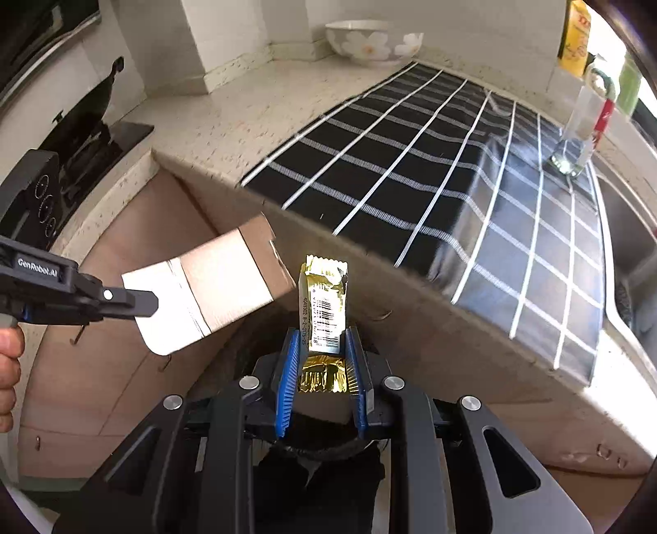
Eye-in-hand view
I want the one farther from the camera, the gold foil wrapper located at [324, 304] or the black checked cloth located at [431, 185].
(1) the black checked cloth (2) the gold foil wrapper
(1)
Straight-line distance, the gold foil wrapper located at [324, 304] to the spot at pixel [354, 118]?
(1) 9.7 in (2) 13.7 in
(1)
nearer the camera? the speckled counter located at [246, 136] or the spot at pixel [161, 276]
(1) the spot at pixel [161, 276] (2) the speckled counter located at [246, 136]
(1)
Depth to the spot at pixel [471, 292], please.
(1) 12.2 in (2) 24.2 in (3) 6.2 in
(3)
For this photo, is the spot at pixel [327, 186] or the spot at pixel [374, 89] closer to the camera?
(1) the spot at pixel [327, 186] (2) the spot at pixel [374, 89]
(1)
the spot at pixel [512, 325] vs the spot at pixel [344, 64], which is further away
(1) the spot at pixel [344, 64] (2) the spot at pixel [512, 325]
(1)
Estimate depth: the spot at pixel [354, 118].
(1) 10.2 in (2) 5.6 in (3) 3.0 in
(1)
